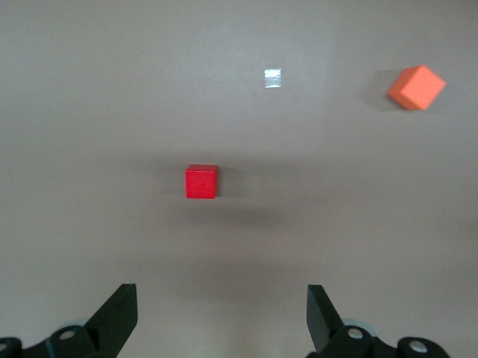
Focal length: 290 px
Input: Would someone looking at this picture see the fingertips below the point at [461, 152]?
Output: yes
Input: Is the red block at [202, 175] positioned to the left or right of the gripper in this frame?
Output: left
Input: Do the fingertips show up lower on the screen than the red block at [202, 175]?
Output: yes
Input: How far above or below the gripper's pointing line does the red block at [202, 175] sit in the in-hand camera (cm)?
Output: 4.5 cm up
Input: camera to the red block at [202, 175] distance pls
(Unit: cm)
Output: 47.6 cm
